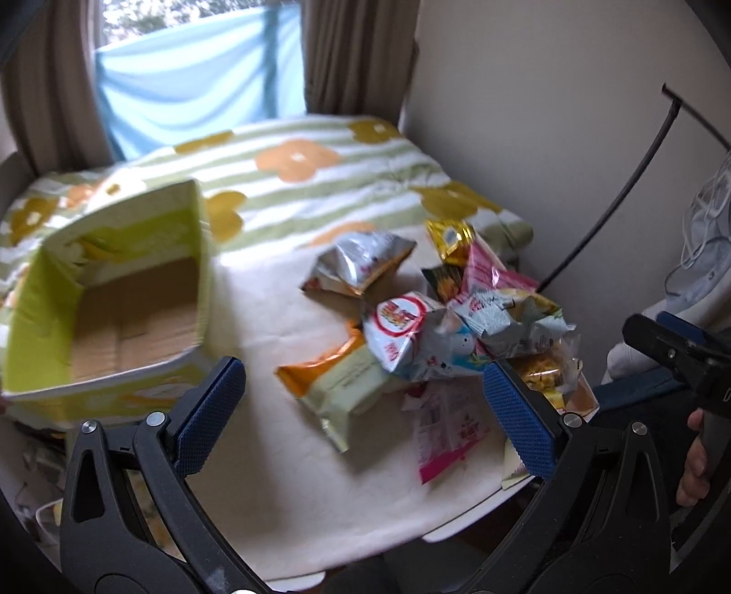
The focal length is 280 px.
How far does the empty yellow box at (x=136, y=297) lie from the point of view of this shot? Answer: Approximately 31.0 cm.
Camera-to-pixel (x=439, y=358) range? Answer: Approximately 23.4 cm.
What depth would a depth sensor at the camera report for the orange-and-green packet at (x=338, y=388)? Answer: Approximately 24.4 cm.
